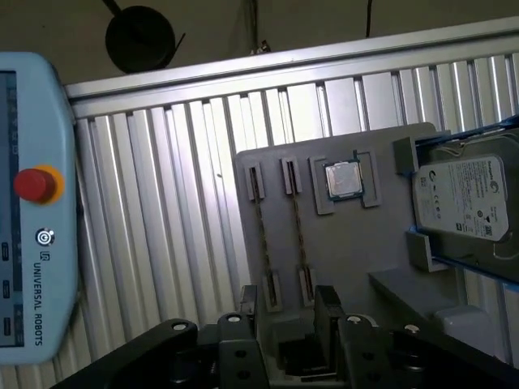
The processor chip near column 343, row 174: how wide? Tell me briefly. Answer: Roughly 34 mm.
